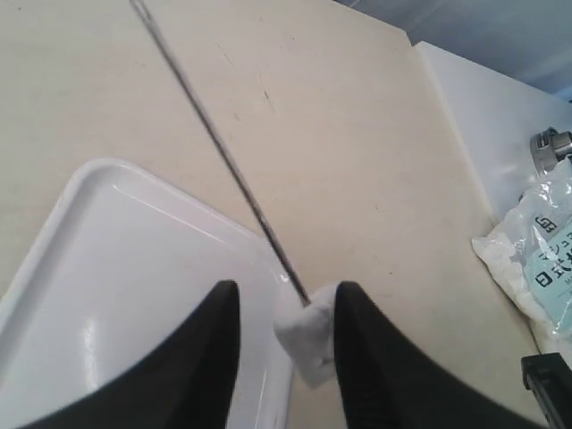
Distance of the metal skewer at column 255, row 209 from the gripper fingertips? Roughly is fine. ~10 inches.
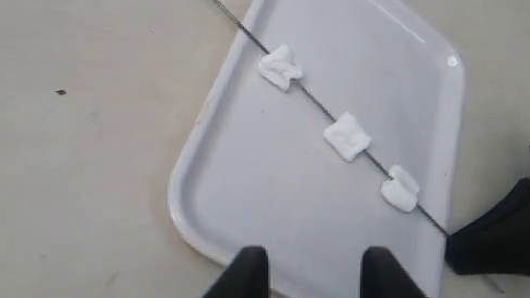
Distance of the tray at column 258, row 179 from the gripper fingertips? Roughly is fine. ~8 inches.
